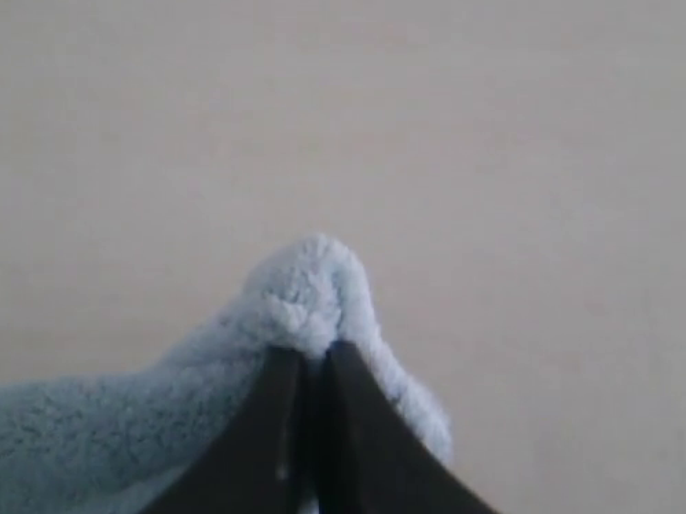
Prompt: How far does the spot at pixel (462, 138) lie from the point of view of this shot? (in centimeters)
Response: 29.6 cm

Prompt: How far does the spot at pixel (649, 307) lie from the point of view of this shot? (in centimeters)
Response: 29.0 cm

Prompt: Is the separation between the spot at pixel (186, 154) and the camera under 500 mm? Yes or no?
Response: yes

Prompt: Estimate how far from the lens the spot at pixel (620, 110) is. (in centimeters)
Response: 30.4 cm

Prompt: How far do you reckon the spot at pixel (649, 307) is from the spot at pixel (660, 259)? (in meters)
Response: 0.022 m

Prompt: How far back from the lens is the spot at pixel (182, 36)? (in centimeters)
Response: 29.4 cm

